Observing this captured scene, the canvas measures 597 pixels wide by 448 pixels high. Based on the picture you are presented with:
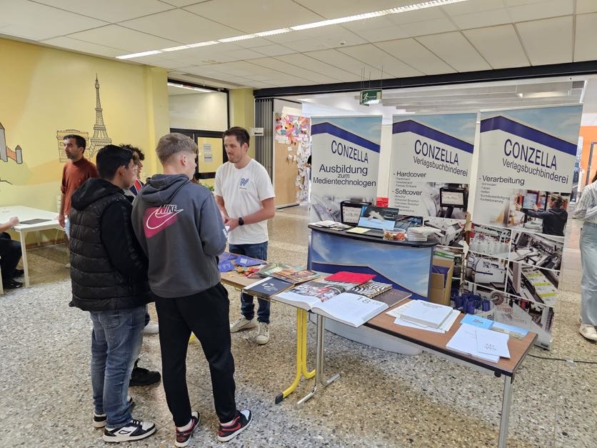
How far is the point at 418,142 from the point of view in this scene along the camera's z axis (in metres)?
3.31

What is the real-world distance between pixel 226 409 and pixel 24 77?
5.73 meters

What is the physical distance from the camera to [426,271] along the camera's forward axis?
9.14 ft

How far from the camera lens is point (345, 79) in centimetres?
736

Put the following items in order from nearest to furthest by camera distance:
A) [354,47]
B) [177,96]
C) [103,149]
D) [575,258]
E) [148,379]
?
[103,149] < [148,379] < [354,47] < [575,258] < [177,96]

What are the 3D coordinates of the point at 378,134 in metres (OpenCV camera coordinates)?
(0.75, -0.83, 3.51)

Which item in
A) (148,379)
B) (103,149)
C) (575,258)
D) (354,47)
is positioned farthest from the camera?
(575,258)

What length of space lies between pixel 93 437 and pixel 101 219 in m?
1.17

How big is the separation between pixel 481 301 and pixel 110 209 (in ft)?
9.43

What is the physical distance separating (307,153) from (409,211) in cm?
762

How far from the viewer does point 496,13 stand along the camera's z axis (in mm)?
3652

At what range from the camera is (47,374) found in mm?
2504

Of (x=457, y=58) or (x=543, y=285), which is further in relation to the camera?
(x=457, y=58)

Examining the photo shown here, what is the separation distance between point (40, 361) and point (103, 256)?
5.07ft

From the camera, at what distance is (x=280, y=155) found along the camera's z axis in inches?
382

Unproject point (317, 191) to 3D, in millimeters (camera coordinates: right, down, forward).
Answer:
(191, -332, 3797)

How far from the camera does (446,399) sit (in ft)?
7.52

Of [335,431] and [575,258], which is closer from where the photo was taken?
[335,431]

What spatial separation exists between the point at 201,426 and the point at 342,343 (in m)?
1.29

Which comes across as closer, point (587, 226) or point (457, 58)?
point (587, 226)

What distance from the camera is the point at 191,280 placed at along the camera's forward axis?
5.42 ft

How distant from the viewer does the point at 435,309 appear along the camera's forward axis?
1899 mm

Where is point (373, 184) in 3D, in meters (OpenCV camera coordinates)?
(0.71, -0.37, 3.56)
